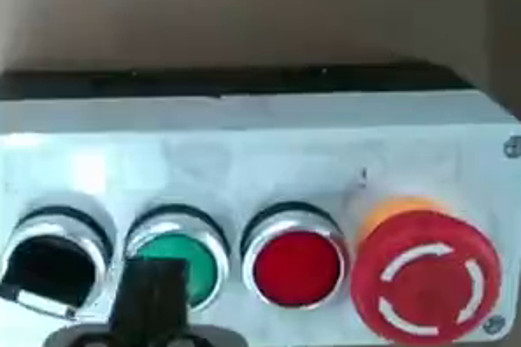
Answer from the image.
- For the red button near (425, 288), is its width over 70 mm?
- No.
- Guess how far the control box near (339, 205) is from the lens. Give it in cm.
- Depth: 19.0 cm.
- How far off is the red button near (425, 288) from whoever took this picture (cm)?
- Approximately 17.5 cm.
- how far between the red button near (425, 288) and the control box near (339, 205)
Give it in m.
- ~0.031 m
